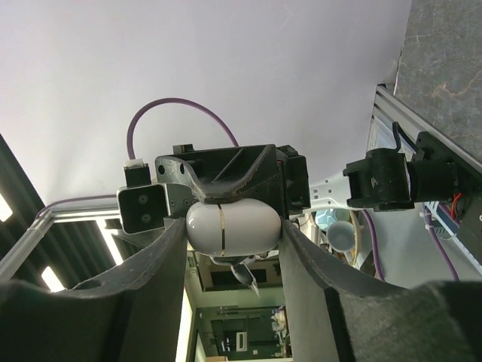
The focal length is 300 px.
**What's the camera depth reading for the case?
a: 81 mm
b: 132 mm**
b

